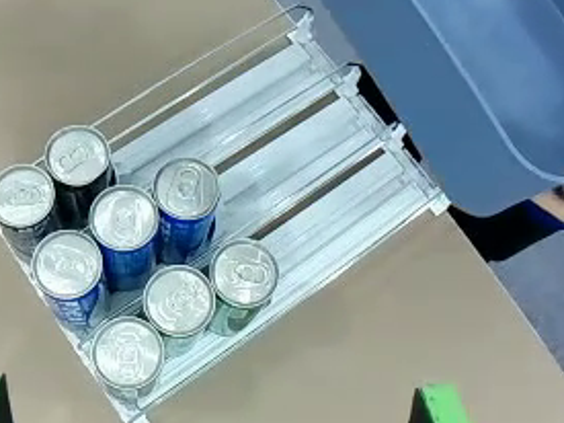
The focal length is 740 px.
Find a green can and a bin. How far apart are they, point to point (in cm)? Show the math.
Green can: at (247, 272), depth ≈ 53.7 cm
Bin: at (501, 19), depth ≈ 52.9 cm
Difference in the image plane ≈ 27.6 cm
Depth difference = 53.7 - 52.9 = 0.8 cm
Total distance = √(difference in the image plane² + depth difference²) = √(27.6² + 0.8²) = 27.6 cm
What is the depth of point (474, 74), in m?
0.510
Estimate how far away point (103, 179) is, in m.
0.582
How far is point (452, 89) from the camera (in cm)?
41.3
